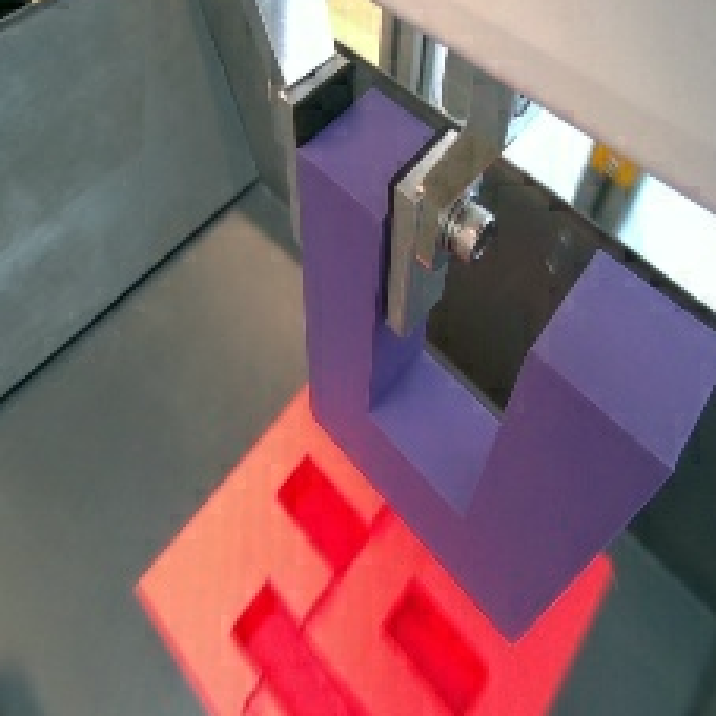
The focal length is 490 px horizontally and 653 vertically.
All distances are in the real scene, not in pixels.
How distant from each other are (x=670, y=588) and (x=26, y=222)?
0.601 m

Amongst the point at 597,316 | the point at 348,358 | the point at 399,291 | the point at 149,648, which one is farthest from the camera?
the point at 149,648

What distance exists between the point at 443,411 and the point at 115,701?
12.35 inches

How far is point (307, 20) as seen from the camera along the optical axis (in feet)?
0.413

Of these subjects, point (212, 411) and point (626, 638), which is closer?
point (626, 638)

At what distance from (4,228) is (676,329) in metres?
0.520

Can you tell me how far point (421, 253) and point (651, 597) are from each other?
1.220ft

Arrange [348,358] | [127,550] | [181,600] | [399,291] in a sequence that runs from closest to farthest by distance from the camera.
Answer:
[399,291] → [348,358] → [181,600] → [127,550]

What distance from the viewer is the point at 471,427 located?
17.3 centimetres

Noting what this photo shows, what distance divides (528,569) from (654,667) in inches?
11.82

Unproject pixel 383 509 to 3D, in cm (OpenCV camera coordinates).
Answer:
(1.8, 8.2, 35.6)

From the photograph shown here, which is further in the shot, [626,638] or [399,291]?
[626,638]

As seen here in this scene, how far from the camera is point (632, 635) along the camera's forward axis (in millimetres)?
371

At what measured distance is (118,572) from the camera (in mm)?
380

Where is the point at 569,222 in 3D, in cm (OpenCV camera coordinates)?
(15.0, -7.2, 35.5)

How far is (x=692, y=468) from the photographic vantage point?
35.2 cm

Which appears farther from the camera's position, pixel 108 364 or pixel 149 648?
pixel 108 364

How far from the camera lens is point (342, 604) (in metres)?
0.332

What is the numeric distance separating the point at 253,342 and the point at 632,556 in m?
0.354

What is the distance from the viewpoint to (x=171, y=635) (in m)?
0.312

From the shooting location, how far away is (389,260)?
13.2 centimetres

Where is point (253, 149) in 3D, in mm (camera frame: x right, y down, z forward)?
(-119, -178, 557)

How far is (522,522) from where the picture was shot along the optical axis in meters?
0.135
